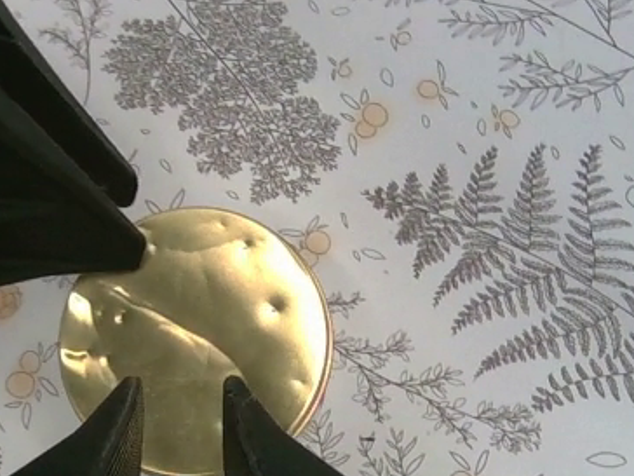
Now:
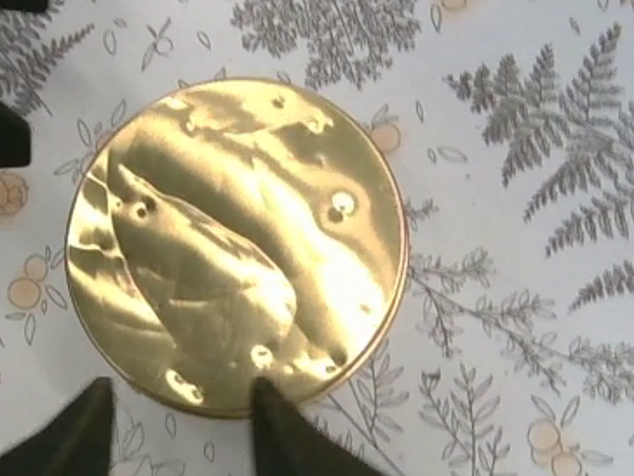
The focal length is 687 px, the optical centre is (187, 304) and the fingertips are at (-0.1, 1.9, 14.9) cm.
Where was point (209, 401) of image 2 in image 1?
[182, 469]
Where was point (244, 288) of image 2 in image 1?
[204, 374]
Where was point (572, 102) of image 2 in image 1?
[464, 208]
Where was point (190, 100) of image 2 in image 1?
[153, 225]
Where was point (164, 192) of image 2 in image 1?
[135, 299]
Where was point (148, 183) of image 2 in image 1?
[123, 293]
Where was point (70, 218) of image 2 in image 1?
[61, 321]
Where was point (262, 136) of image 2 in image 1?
[211, 252]
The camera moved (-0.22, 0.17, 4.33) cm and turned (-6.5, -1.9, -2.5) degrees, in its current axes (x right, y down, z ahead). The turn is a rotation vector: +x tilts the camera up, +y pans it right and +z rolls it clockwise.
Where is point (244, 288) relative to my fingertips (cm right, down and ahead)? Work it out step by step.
In image 1: (204, 374)
Lens distortion: small
With the camera's turn undone = (204, 374) rotated by (6.5, 1.9, 2.5) degrees = (225, 297)
Shift in x = 225 − 244 = -19 px
Pixels from centre = 225 − 187 = 38 px
Depth = (focal length × move right − pixels from centre × move ahead) / shift = (687 × (-0.22) − 38 × 4.33) / (-19) = (-151.14 − 164.54) / (-19) = -315.68 / (-19) = 16.6 cm
Right of the camera = (x − centre x) × depth / focal length = (244 − 187) × 16.6 / 687 = 1.4 cm
Down from the camera = (y − centre y) × depth / focal length = (288 − 304) × 16.6 / 687 = -0.4 cm
From the fingertips = (right, down, depth) − fingertips = (1.4, -0.4, 16.6) − (-0.1, 1.9, 14.9) = (1.5, -2.3, 1.7) cm
Would the fingertips close on that exact spot? no
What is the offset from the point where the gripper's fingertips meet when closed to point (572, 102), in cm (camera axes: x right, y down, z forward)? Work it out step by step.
In image 1: (464, 208)
Lens distortion: small
With the camera's turn undone = (464, 208) rotated by (6.5, 1.9, 2.5) degrees = (503, 138)
Shift in x = 503 − 572 = -69 px
Pixels from centre = 503 − 187 = 316 px
Depth = (focal length × move right − pixels from centre × move ahead) / shift = (687 × (-0.22) − 316 × 4.33) / (-69) = (-151.14 − 1368.28) / (-69) = -1519.42 / (-69) = 22.0 cm
Right of the camera ≈ 12.5 cm
Down from the camera ≈ -6.5 cm
From the fingertips = (right, down, depth) − fingertips = (12.5, -6.5, 22.0) − (-0.1, 1.9, 14.9) = (12.6, -8.4, 7.1) cm
Would the fingertips close on that exact spot? no
